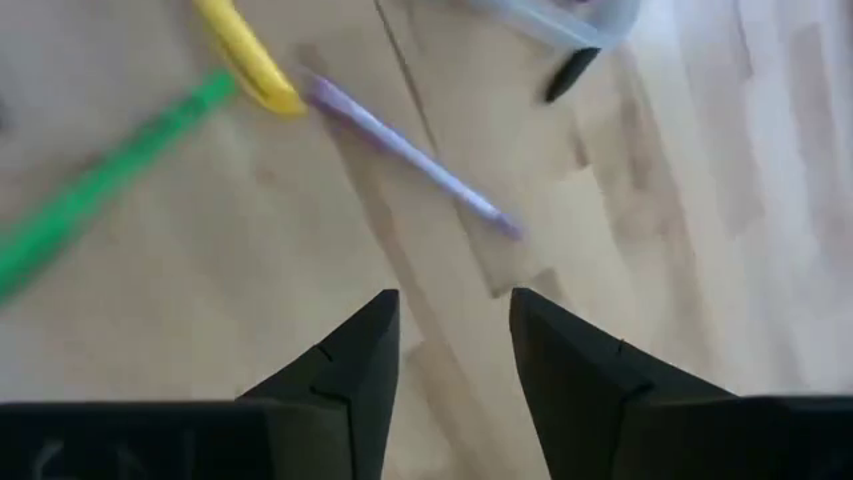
Report the purple pen at [327, 95]'s offset above or below the gripper's aim line in the end effector's frame. Report lengths in m. Roughly is fine. Count down as positive.
-0.05
Sideways adjustment for the purple pen at [327, 95] in m? Roughly is fine. Count right as positive.
-0.06
Work out how far the gripper fingertips are from the green marker at [36, 238]. Report lengths in m. Roughly is fine.
0.17
How far in front of the tool tip does the purple pen at [327, 95] sit along the tool axis, ignoring sideways offset in m? Roughly is fine.
0.12
Which way is the yellow marker at [264, 82] from the fingertips, left or right, and how far in m? Roughly is fine. Count right as positive.
-0.08
To get the yellow marker at [264, 82] straight ahead of the gripper, up or down in its camera view?
up
How deep is the yellow marker at [264, 82] relative to the fingertips, in the gripper's pointing direction in m? Roughly is fine.
0.10
